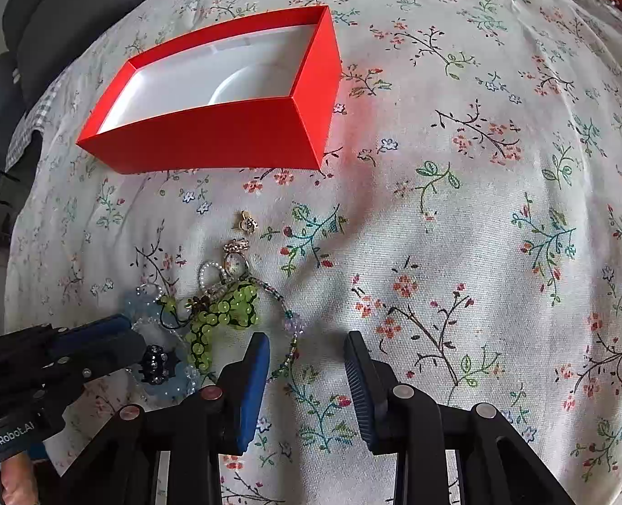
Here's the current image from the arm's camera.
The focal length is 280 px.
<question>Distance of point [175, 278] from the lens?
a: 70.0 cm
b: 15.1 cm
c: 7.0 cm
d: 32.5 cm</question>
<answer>b</answer>
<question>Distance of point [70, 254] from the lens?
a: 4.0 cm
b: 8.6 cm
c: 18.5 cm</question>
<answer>c</answer>
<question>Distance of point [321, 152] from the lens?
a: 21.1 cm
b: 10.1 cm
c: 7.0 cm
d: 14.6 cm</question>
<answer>d</answer>
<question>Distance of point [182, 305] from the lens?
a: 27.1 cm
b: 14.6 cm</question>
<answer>b</answer>
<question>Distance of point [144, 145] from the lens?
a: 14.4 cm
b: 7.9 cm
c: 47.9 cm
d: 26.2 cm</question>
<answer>a</answer>
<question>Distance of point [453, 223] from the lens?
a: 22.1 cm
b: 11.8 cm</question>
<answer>b</answer>
